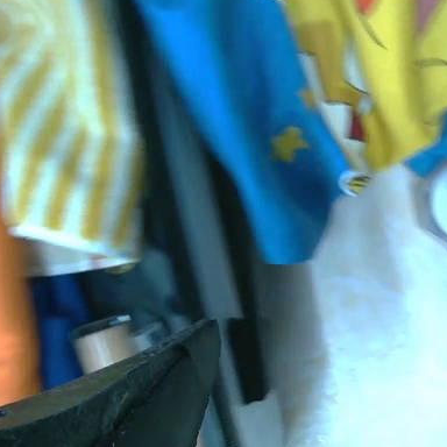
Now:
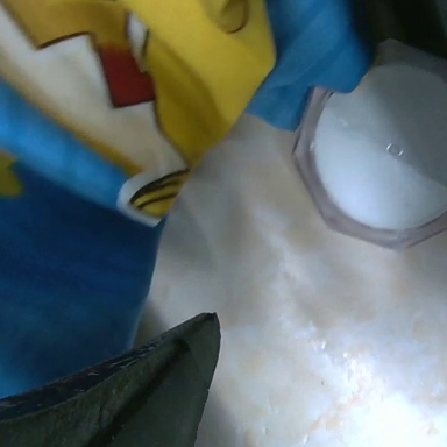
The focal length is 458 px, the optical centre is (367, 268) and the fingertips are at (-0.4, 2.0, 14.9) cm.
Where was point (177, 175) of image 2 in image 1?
[368, 178]
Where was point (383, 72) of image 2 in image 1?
out of view
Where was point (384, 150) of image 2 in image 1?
out of view
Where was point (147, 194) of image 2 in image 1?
[355, 181]
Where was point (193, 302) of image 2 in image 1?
[330, 256]
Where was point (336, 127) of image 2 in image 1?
out of view
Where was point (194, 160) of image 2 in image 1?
[372, 175]
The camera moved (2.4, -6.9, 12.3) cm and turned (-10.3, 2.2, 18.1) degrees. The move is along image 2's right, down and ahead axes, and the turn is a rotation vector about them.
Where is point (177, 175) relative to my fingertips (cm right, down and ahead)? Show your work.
In image 1: (368, 178)
Lens distortion: small
Corrected for the turn = (368, 178) rotated by (10.3, -2.2, -18.1) degrees = (307, 97)
Parallax in x = 307 - 177 = 130 px
Pixels from centre = 307 - 367 = -60 px
Depth = (focal length · move right - pixels from centre · move ahead) / parallax = (458 · 2.4 - (-60) · 12.3) / 130 = (1099.2 - (-738)) / 130 = 1837.2 / 130 = 14.1 cm
Right of the camera = (x - centre x) · depth / focal length = (177 - 367) · 14.1 / 458 = -5.8 cm
Down from the camera = (y - centre y) · depth / focal length = (175 - 268) · 14.1 / 458 = -2.9 cm
Offset = (right, down, depth) - fingertips = (-5.8, -2.9, 14.1) - (-0.4, 2.0, 14.9) = (-5.4, -4.9, -0.8) cm
Between the fingers? no
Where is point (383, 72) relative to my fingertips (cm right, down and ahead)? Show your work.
In image 1: out of view, so can't triangulate
Depth by eye ≈ 15.7 cm
Right of the camera = (x - centre x) · depth / focal length = (383 - 367) · 15.7 / 458 = 0.5 cm
Down from the camera = (y - centre y) · depth / focal length = (72 - 268) · 15.7 / 458 = -6.7 cm
Offset = (right, down, depth) - fingertips = (0.5, -6.7, 15.7) - (-0.4, 2.0, 14.9) = (0.9, -8.7, 0.8) cm
Between the fingers? no
